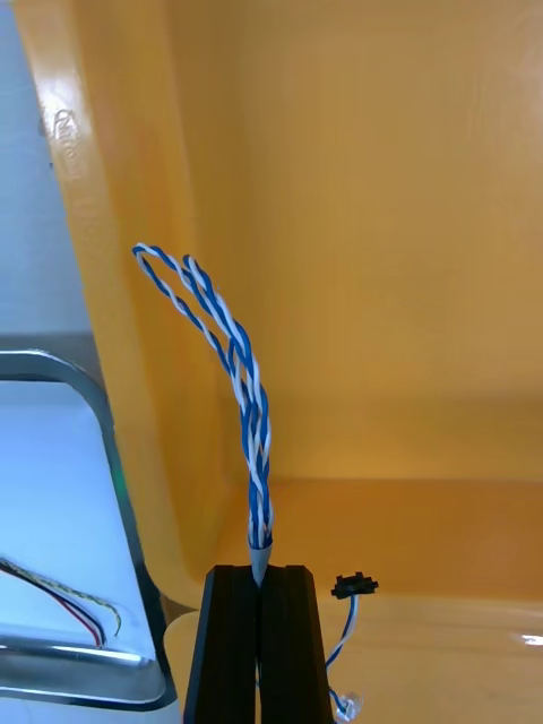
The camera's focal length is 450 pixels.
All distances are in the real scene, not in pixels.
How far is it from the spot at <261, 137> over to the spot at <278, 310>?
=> Roughly 0.070 m in a straight line.
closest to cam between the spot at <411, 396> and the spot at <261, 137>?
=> The spot at <261, 137>, I think.
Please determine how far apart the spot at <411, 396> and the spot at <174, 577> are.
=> About 0.131 m apart.
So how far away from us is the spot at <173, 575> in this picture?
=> Maybe 0.183 m.
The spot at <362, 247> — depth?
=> It's about 0.184 m away.
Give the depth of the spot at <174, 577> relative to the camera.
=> Close to 0.184 m.
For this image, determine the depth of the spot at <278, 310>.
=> Maybe 0.200 m.
